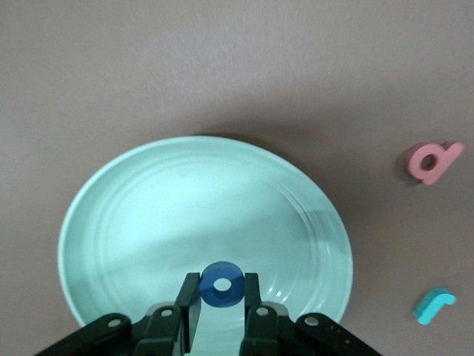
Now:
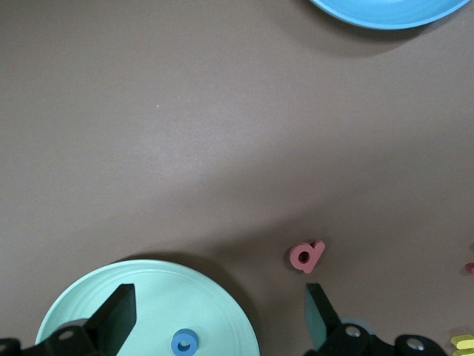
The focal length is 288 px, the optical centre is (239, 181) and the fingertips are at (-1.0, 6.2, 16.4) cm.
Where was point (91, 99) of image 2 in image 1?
out of view
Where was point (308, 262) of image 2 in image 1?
[433, 170]
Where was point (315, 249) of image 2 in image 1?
[447, 152]
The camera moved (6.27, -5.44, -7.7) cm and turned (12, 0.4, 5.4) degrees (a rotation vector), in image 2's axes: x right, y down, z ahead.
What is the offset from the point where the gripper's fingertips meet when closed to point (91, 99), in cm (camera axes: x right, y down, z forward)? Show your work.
In image 1: out of view, so can't triangulate
Estimated depth ≈ 25.4 cm
Right of the camera ≈ -13.2 cm
Down from the camera ≈ -7.3 cm
Offset = (right, down, depth) − fingertips = (-13.2, -7.3, 25.4) − (-1.0, 6.2, 16.4) = (-12.2, -13.5, 9.0) cm
Between the fingers? no
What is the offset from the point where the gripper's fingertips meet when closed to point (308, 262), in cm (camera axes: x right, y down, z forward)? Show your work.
In image 1: (433, 170)
Lens distortion: small
Corrected for the turn = (433, 170) rotated by (-12, -0.4, -5.4) degrees = (432, 212)
Shift in x = 432 − 308 = 124 px
Pixels from centre = 432 − 239 = 193 px
Depth = (focal length × move right − pixels from centre × move ahead) ÷ shift = (288 × 6.27 − 193 × (-7.7)) ÷ 124 = (1805.76 − (-1486.1)) ÷ 124 = 3291.86 ÷ 124 = 26.5 cm
Right of the camera = (x − centre x) × depth ÷ focal length = (308 − 239) × 26.5 ÷ 288 = 6.3 cm
Down from the camera = (y − centre y) × depth ÷ focal length = (262 − 181) × 26.5 ÷ 288 = 7.5 cm
Offset = (right, down, depth) − fingertips = (6.3, 7.5, 26.5) − (-1.0, 6.2, 16.4) = (7.3, 1.3, 10.1) cm
Between the fingers? no
